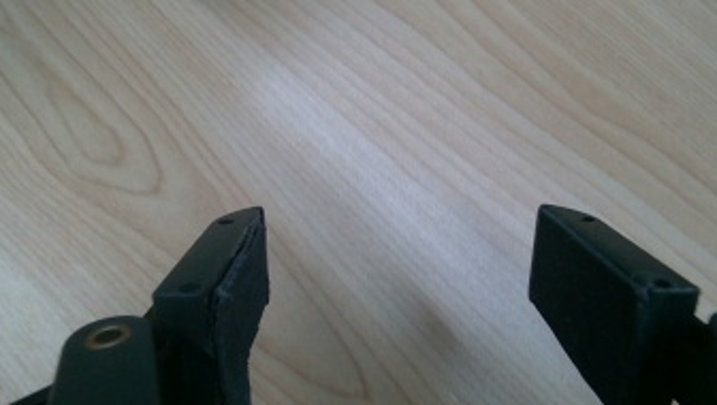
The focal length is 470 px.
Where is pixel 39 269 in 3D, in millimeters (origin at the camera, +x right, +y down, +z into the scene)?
(-77, 16, 112)

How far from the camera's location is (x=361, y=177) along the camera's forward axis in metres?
0.135

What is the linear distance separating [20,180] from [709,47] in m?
0.241

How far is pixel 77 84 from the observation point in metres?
0.131

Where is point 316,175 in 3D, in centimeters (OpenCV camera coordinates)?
(-1.2, -0.8, 13.3)

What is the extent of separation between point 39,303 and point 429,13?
0.145m

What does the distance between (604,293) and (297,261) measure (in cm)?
7.4

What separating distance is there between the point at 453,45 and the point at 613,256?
107 mm

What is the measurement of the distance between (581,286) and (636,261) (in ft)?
0.035

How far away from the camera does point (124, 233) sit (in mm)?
118

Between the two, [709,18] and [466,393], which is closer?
[466,393]

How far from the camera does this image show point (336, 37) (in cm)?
15.2

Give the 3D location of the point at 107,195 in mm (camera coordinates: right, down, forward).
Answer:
(-65, -2, 121)

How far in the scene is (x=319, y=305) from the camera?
119mm

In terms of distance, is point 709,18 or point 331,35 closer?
point 331,35

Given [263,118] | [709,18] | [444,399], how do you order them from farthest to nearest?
1. [709,18]
2. [263,118]
3. [444,399]

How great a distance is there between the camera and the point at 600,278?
2.91 inches

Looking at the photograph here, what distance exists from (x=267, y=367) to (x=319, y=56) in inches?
3.71

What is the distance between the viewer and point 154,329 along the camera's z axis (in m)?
0.065

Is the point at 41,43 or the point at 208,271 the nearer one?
the point at 208,271

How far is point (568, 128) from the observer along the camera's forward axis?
15.4 centimetres

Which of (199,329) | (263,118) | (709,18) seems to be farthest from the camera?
(709,18)

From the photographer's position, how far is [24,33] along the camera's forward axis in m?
0.134
